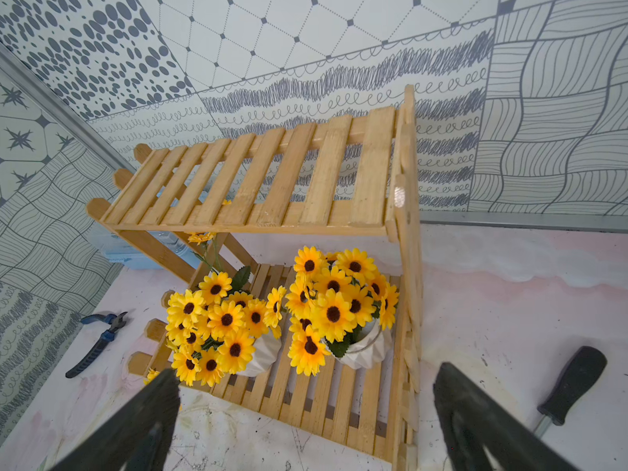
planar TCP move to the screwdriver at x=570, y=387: 27.2 cm to the right and 16.6 cm down.
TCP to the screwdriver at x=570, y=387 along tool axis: 11.3 cm.
